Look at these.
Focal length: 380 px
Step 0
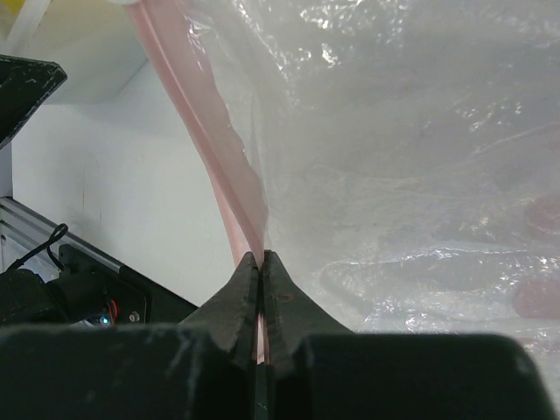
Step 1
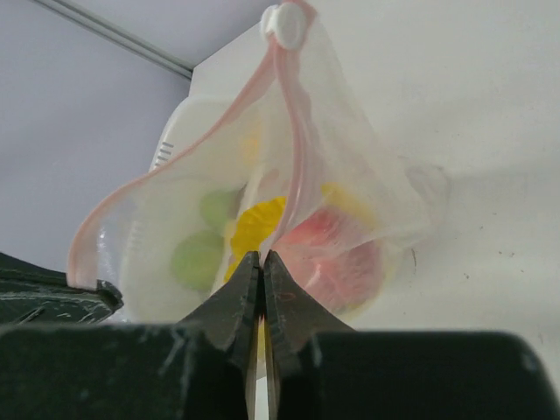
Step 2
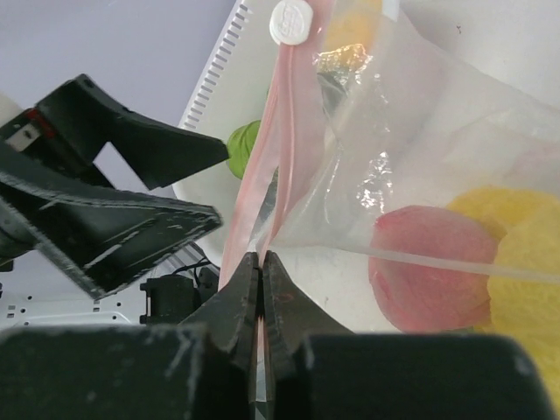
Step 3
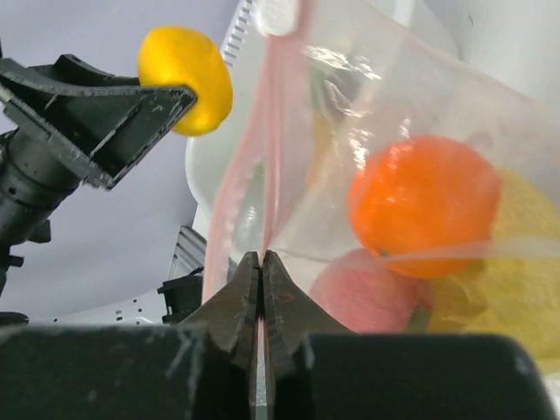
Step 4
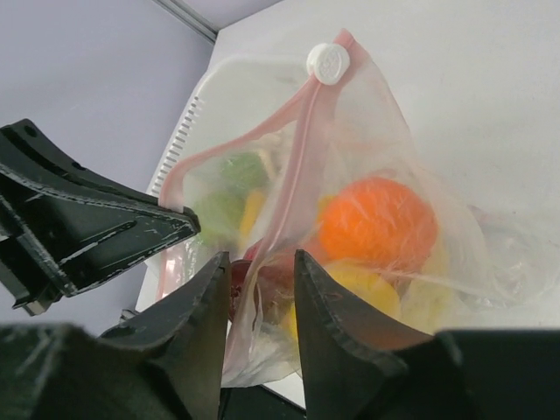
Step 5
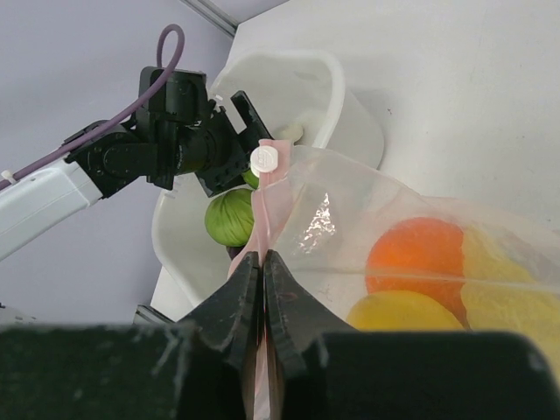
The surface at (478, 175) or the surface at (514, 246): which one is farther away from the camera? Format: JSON {"estimate": "surface at (478, 175)"}
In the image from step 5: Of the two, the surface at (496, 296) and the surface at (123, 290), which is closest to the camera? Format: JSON {"estimate": "surface at (496, 296)"}
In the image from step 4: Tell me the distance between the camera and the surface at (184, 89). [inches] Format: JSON {"estimate_in": 35.7}
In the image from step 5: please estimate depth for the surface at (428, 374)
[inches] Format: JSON {"estimate_in": 1.2}
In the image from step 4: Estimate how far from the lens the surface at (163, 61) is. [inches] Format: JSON {"estimate_in": 34.2}
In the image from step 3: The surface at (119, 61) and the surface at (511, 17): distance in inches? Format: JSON {"estimate_in": 23.8}
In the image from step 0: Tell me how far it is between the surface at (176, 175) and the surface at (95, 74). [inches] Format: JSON {"estimate_in": 4.9}
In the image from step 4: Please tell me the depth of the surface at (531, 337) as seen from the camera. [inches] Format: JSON {"estimate_in": 1.3}
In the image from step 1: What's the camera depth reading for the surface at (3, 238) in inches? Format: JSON {"estimate_in": 26.2}
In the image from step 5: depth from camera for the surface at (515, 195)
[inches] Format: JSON {"estimate_in": 15.6}
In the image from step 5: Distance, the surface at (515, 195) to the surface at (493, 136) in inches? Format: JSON {"estimate_in": 3.0}
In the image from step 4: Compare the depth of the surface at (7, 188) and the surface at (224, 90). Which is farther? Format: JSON {"estimate": "surface at (224, 90)"}
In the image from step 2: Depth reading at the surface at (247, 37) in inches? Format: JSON {"estimate_in": 20.1}
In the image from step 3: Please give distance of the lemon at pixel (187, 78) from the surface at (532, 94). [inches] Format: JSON {"estimate_in": 12.0}
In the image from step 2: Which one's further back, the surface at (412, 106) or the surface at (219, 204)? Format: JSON {"estimate": "surface at (219, 204)"}
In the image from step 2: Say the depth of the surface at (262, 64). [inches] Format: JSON {"estimate_in": 21.3}
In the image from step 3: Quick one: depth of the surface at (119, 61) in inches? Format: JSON {"estimate_in": 26.6}
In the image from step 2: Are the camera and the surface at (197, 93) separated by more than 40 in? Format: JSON {"estimate": false}
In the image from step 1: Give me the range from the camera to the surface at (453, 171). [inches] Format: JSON {"estimate_in": 15.1}
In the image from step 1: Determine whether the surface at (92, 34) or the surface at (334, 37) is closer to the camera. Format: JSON {"estimate": "surface at (334, 37)"}
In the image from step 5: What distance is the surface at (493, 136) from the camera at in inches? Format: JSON {"estimate_in": 17.0}
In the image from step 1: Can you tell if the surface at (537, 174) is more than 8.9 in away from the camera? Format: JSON {"estimate": true}
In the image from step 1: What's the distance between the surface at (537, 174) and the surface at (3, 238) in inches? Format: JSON {"estimate_in": 31.6}
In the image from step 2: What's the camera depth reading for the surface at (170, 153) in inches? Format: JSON {"estimate_in": 11.6}
